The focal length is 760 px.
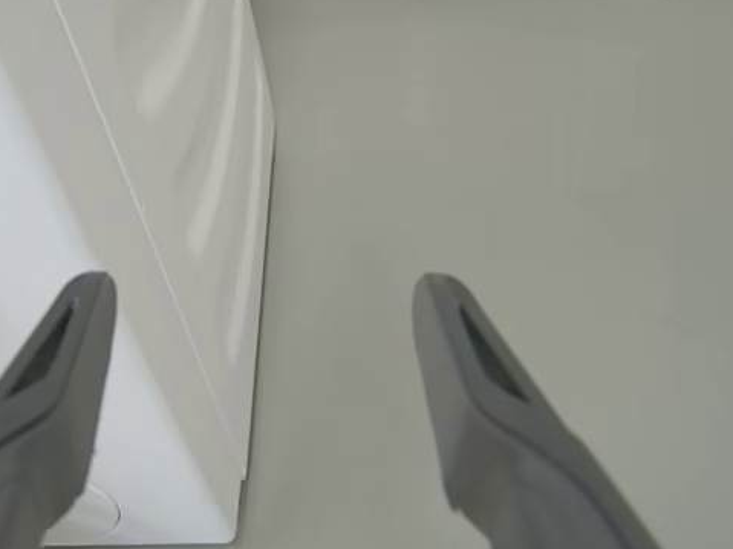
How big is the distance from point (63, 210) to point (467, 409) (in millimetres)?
197

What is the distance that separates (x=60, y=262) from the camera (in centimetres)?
26.0

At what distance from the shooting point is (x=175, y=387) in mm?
344

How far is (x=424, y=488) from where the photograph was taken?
0.47 m

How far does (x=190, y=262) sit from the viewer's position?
38.1cm

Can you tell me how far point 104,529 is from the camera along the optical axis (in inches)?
16.39

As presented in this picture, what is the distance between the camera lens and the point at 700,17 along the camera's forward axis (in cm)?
80.3

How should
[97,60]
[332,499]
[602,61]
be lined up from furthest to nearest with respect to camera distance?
[602,61]
[332,499]
[97,60]

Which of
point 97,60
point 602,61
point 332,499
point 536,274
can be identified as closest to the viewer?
point 97,60

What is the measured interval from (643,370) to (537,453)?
0.47 metres

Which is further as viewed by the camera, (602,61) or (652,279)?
(602,61)

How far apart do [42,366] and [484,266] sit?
1.718ft

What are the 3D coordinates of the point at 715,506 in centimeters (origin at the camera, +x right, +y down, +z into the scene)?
(18.7, 12.6, 45.3)

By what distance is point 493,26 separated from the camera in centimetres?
83.9

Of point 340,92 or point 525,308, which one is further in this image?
point 340,92

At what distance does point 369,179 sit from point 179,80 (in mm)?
306

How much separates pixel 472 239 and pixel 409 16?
0.37 m

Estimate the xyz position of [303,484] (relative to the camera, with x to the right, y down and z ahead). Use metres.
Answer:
(-0.041, 0.131, 0.479)

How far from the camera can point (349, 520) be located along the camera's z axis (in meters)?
0.46

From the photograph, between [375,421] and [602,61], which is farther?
[602,61]

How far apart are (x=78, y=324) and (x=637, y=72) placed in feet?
2.45

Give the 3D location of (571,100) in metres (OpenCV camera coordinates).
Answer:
(0.186, -0.162, 0.732)

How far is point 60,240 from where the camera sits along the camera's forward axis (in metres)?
0.25
